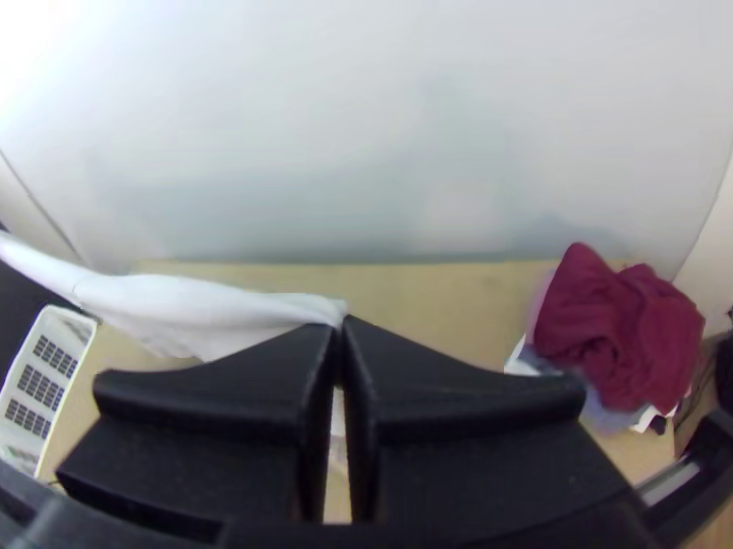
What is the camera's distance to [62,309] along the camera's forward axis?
778 mm

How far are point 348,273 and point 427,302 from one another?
0.165 meters

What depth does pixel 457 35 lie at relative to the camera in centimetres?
36.6

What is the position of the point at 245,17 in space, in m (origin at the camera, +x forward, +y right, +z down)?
(0.360, -0.161, -0.347)

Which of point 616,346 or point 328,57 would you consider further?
point 328,57

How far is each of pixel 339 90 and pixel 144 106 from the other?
0.358 m

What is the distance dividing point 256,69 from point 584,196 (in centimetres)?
60.1

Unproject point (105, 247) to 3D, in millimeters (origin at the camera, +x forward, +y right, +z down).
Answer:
(833, -778, -58)

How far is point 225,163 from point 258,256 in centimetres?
25.5

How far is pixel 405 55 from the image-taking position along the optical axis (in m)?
0.398

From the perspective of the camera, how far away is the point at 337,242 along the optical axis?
27.69 inches

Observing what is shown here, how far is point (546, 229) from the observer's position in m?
0.617

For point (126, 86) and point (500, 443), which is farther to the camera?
point (126, 86)

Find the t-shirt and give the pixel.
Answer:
[187,310]

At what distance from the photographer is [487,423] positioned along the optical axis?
41mm

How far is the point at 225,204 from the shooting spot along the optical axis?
651 mm

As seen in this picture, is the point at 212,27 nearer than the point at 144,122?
Yes

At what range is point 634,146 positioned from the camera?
17.43 inches
